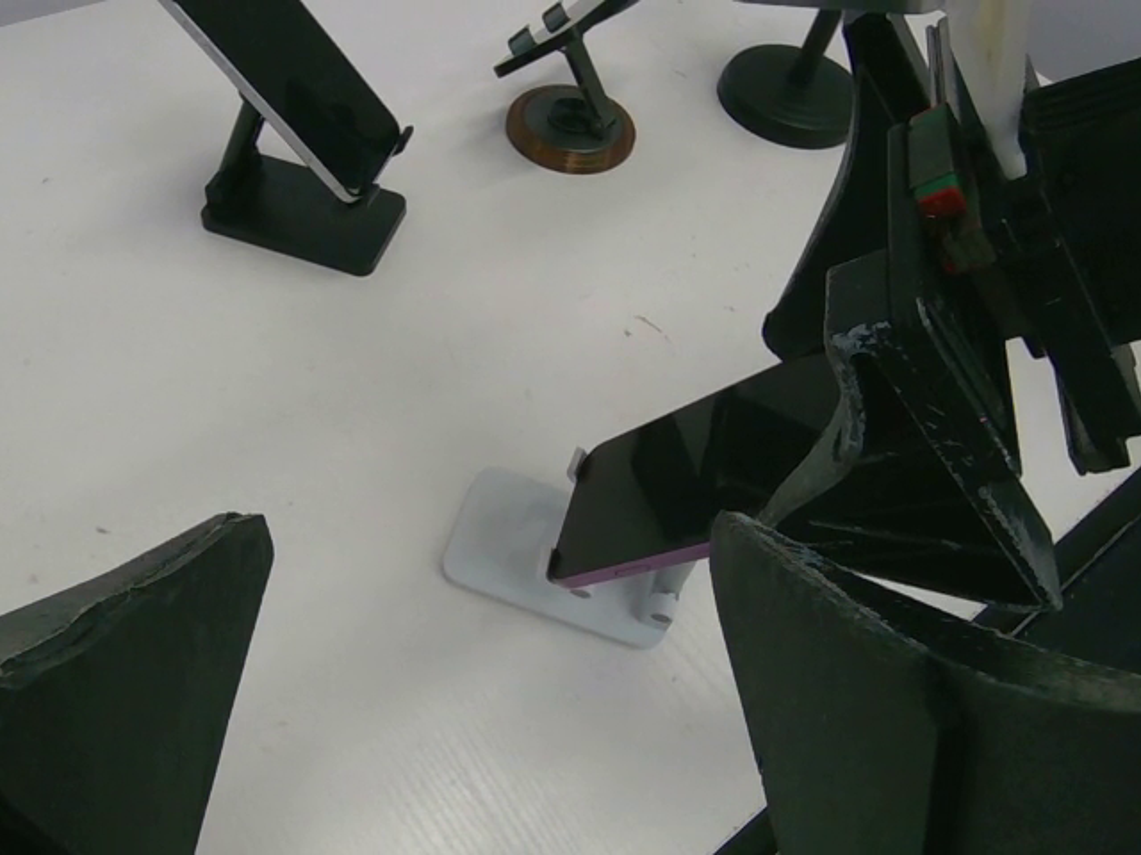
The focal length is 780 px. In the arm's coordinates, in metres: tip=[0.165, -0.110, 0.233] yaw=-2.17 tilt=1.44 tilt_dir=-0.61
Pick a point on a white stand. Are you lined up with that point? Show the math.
White stand: pixel (510, 521)
Going straight down, the gripper lands at: (436, 751)
Error right in the image ≈ 0.032 m
Error up in the image ≈ 0.110 m
Image right, in the arm's axes = (cos(yaw), sin(yaw)) = (cos(-2.17), sin(-2.17)) = (-0.564, -0.826)
Image up, in the arm's axes = (-sin(yaw), cos(yaw)) = (0.826, -0.564)
Move = error right * image right + error up * image up = 0.032 * (-0.564, -0.826) + 0.110 * (0.826, -0.564) = (0.073, -0.088) m
New position = tip + move = (0.165, -0.110) + (0.073, -0.088) = (0.238, -0.198) m
Distance to move = sqrt(0.073^2 + (-0.088)^2) = 0.114 m
Lined up (within 0.02 m)? 0.114 >= 0.02, so no
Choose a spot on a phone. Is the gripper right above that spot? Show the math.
Phone: pixel (268, 45)
Going straight down, the gripper lands at: (436, 751)
Error right in the image ≈ -0.104 m
Error up in the image ≈ 0.306 m
Image right, in the arm's axes = (cos(yaw), sin(yaw)) = (cos(-2.17), sin(-2.17)) = (-0.564, -0.826)
Image up, in the arm's axes = (-sin(yaw), cos(yaw)) = (0.826, -0.564)
Move = error right * image right + error up * image up = -0.104 * (-0.564, -0.826) + 0.306 * (0.826, -0.564) = (0.311, -0.087) m
New position = tip + move = (0.165, -0.110) + (0.311, -0.087) = (0.476, -0.197) m
Distance to move = sqrt(0.311^2 + (-0.087)^2) = 0.323 m
Lined up (within 0.02 m)? 0.323 >= 0.02, so no
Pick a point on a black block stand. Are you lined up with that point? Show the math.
Black block stand: pixel (273, 209)
Going straight down, the gripper lands at: (436, 751)
Error right in the image ≈ -0.117 m
Error up in the image ≈ 0.315 m
Image right, in the arm's axes = (cos(yaw), sin(yaw)) = (cos(-2.17), sin(-2.17)) = (-0.564, -0.826)
Image up, in the arm's axes = (-sin(yaw), cos(yaw)) = (0.826, -0.564)
Move = error right * image right + error up * image up = -0.117 * (-0.564, -0.826) + 0.315 * (0.826, -0.564) = (0.326, -0.081) m
New position = tip + move = (0.165, -0.110) + (0.326, -0.081) = (0.491, -0.191) m
Distance to move = sqrt(0.326^2 + (-0.081)^2) = 0.336 m
Lined up (within 0.02 m)? 0.336 >= 0.02, so no
